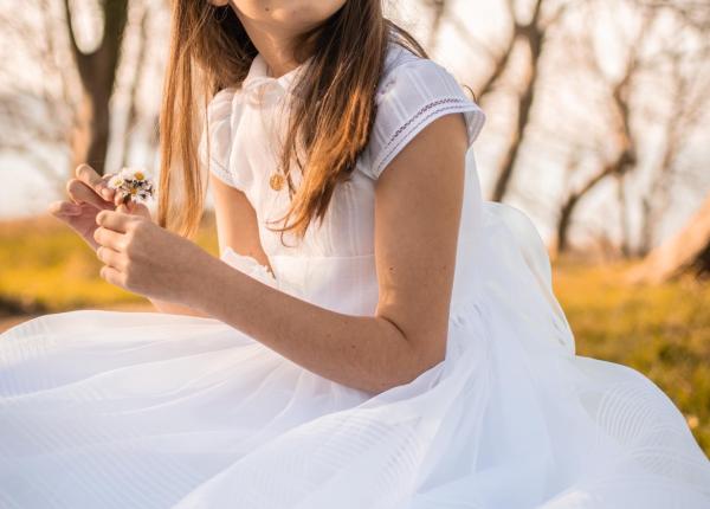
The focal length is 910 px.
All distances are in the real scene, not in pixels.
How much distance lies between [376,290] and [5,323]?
4.71 metres

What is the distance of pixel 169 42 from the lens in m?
1.89

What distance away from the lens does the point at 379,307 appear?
1.43m

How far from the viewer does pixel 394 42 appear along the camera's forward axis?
1.61m

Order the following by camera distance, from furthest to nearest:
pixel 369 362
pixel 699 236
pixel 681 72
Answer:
1. pixel 681 72
2. pixel 699 236
3. pixel 369 362

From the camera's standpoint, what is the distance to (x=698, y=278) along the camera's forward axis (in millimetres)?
6266

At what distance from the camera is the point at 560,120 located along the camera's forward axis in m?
8.84

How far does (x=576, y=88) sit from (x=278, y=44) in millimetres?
7441

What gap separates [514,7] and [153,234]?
580 centimetres

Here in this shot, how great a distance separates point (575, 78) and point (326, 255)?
24.3 feet

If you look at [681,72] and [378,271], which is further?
[681,72]

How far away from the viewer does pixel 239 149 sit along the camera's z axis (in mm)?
1802

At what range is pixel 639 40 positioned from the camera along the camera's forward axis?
7.81 m

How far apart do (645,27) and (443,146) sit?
6921mm

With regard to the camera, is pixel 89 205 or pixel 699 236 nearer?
pixel 89 205

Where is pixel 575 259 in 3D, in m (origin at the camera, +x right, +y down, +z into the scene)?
(2.11, 0.05, 8.66)

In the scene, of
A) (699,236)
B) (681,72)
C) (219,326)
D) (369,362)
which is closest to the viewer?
(369,362)

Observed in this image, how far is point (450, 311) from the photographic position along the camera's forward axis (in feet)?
5.31

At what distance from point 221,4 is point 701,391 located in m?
2.48

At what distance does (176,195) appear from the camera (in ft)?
6.67

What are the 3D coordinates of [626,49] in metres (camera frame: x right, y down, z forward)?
(2.37, -1.79, 7.91)

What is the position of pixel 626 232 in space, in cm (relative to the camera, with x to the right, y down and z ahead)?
(298, -24, 995)

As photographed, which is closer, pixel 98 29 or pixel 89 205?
pixel 89 205
